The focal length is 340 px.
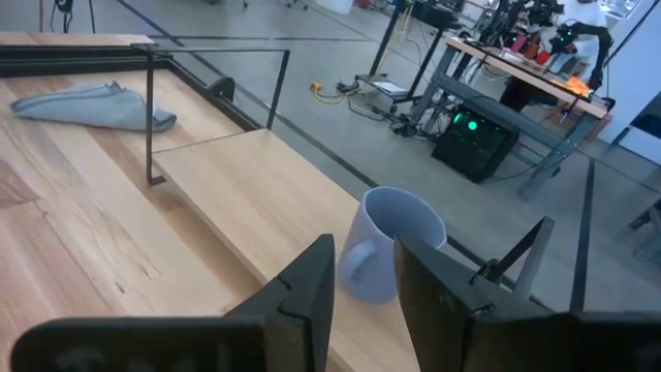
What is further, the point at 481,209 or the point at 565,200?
the point at 565,200

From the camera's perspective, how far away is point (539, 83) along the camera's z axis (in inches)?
93.27

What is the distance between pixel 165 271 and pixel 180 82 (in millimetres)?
468

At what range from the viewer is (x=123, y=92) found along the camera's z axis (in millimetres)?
525

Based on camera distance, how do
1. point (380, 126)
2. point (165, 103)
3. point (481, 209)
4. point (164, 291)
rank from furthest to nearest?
point (380, 126) > point (481, 209) > point (165, 103) > point (164, 291)

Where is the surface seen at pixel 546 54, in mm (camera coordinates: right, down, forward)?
(1655, -1032, 2568)

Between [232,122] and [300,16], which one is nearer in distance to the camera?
[232,122]

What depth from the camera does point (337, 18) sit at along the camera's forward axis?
219.13 inches

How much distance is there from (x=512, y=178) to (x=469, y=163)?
0.582 meters

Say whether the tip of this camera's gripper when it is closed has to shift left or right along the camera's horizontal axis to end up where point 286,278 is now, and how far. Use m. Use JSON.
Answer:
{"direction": "left", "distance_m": 0.021}

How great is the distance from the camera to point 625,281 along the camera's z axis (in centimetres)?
226.5

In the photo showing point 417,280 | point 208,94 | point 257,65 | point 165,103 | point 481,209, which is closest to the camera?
point 417,280

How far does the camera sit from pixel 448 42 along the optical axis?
105.32 inches

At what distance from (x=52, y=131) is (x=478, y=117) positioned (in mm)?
2640

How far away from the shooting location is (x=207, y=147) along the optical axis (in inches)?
18.64

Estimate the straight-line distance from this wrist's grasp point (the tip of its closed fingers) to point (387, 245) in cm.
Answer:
18.9

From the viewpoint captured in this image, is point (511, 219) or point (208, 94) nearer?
point (208, 94)

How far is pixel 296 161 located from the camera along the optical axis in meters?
0.513

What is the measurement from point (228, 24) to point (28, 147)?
4.000 m

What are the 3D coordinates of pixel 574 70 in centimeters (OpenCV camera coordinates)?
(180.7, -87.4, 248.0)

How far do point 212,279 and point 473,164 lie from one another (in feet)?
8.687

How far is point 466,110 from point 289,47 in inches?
90.49

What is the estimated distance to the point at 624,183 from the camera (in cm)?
387.3

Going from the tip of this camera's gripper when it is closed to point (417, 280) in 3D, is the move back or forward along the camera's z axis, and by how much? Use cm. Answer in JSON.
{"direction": "back", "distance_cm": 2.6}

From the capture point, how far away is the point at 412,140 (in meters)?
2.978

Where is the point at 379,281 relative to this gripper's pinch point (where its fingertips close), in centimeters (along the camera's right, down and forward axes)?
(3.4, 7.1, 21.2)

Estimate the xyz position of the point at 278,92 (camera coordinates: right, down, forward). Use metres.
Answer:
(-0.086, -0.151, 0.531)
